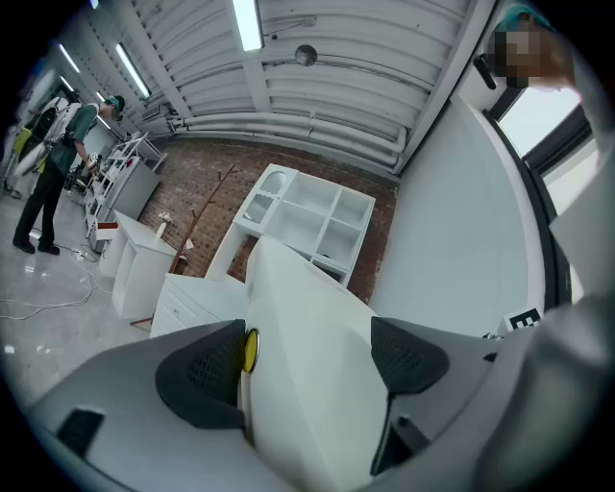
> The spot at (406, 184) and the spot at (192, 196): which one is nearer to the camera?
spot at (406, 184)
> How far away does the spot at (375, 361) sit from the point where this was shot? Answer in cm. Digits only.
8
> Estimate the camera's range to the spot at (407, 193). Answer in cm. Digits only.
123
